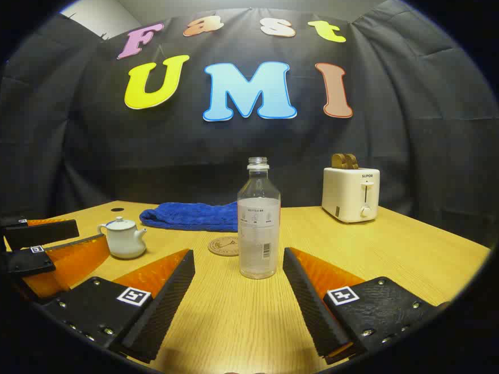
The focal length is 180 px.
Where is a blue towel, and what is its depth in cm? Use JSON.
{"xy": [176, 216], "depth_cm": 49.4}
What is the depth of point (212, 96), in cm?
68.1
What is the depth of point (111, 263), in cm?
23.1
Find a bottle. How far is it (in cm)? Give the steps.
Position in the image: (258, 194)
Edges: (238, 217), (279, 217)
Size in pixels = 279 − 238 = 41 px
Actual size ≈ 5.1 cm
Depth = focal length × actual size ÷ size in pixels = 180 × 5.1 ÷ 41 = 22.4 cm
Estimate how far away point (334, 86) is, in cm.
61.1
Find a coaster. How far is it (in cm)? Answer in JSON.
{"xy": [223, 245], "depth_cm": 35.3}
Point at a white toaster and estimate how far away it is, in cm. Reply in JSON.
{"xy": [349, 202], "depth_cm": 40.1}
